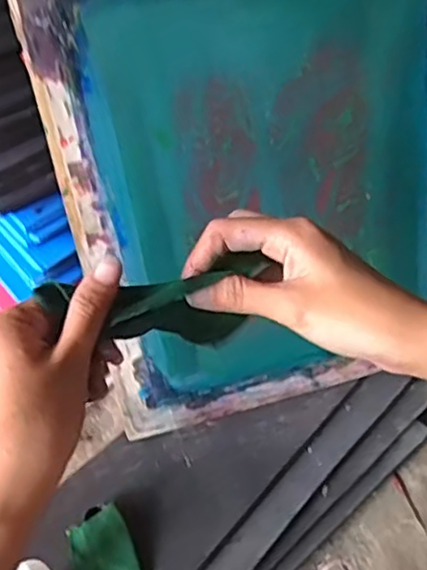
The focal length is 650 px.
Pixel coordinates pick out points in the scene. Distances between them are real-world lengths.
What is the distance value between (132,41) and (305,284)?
0.29 m

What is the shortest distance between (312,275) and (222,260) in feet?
0.16

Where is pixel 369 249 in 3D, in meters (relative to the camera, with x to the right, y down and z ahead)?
(0.153, -0.035, 0.629)

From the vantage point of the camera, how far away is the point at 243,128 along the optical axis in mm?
547

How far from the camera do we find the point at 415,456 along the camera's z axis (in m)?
0.74

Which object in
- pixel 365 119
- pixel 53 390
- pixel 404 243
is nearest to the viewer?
pixel 53 390

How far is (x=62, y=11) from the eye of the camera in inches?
18.78

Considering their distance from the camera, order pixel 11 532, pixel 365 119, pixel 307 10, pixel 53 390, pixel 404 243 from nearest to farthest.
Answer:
1. pixel 11 532
2. pixel 53 390
3. pixel 307 10
4. pixel 365 119
5. pixel 404 243

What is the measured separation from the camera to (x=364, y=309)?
11.56 inches

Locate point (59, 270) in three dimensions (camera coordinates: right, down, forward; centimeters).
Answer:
(-14.8, -1.5, 62.8)

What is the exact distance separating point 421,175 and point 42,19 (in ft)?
1.21

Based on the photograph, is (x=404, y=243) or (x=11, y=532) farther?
(x=404, y=243)

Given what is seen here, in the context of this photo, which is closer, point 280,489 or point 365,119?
point 365,119

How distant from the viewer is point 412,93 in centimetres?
56.7

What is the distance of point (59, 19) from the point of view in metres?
0.48

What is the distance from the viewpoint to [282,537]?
64.8 centimetres

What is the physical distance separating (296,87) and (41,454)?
0.40 metres

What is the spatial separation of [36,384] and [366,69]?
0.41 m

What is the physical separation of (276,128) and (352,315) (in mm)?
301

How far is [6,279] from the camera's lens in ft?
2.25

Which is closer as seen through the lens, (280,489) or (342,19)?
(342,19)

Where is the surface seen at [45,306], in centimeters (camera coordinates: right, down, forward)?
(-7.5, 1.0, 29.6)

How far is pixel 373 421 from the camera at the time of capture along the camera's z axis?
2.329 ft
